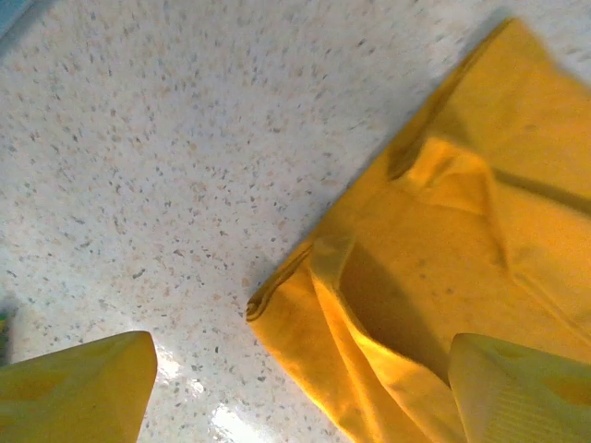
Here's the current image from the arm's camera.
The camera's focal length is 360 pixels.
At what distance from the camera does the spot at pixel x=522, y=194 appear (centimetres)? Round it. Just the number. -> 18
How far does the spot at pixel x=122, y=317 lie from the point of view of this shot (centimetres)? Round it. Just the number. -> 19
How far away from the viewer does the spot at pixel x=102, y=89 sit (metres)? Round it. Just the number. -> 0.19
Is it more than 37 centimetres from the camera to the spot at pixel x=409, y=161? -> Nope.
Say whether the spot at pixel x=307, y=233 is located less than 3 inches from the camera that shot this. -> Nope.
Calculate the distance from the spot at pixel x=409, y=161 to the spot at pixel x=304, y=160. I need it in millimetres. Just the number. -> 54
